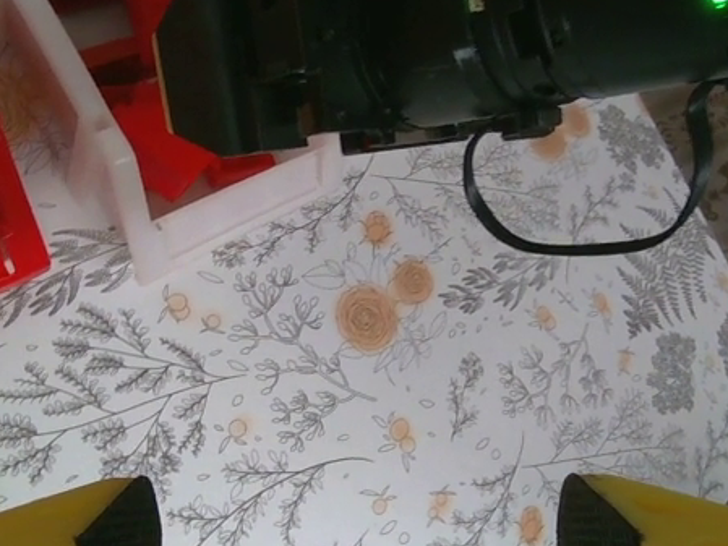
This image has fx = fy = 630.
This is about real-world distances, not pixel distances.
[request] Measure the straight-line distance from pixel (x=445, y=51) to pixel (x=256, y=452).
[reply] roughly 22.0 centimeters
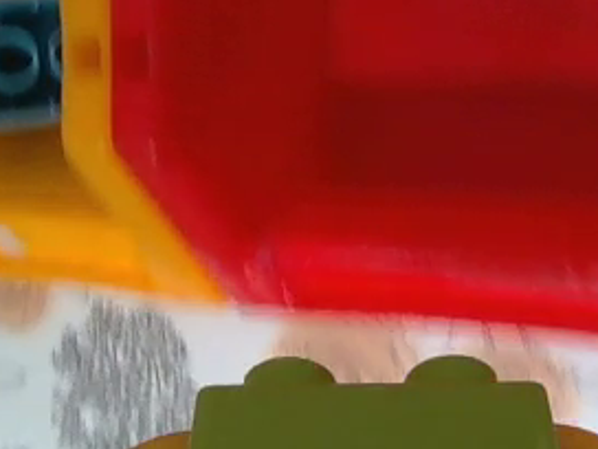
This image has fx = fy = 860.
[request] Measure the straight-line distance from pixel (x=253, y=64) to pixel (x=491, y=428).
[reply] roughly 11.3 centimeters
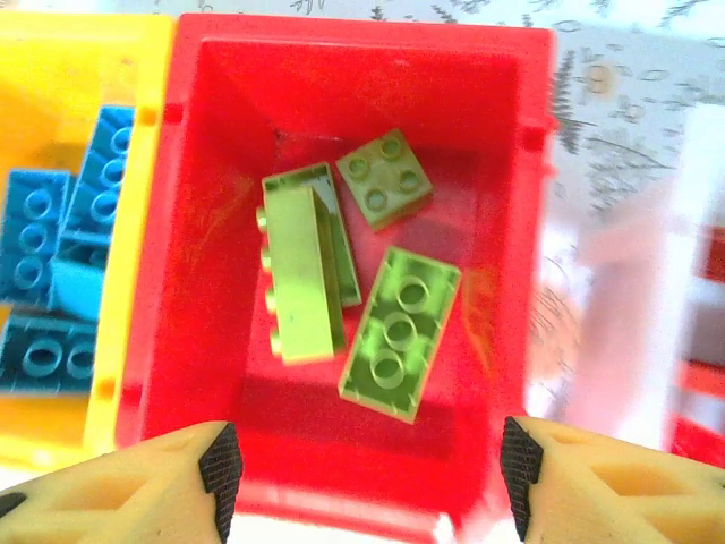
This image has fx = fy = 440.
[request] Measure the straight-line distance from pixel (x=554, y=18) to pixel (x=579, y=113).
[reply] roughly 4.8 centimeters
